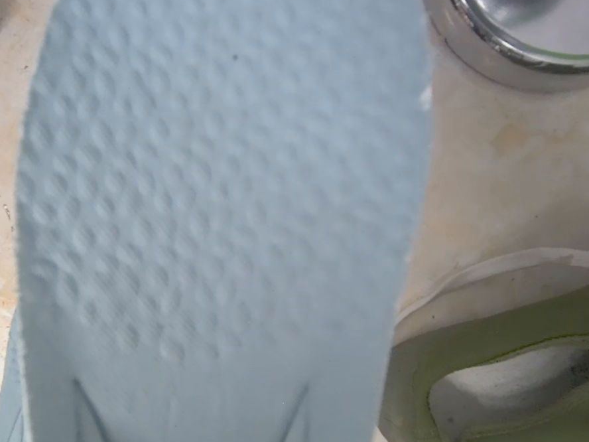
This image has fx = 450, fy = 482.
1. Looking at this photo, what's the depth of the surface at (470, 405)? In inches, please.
Somewhere near 10.9 inches.
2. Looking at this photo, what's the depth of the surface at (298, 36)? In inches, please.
Somewhere near 2.6 inches.
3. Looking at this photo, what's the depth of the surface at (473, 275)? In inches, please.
Somewhere near 11.3 inches.
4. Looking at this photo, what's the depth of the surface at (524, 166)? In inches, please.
Somewhere near 11.6 inches.
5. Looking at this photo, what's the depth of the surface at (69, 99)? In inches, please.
Somewhere near 2.3 inches.
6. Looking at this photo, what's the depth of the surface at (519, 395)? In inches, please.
Somewhere near 10.9 inches.
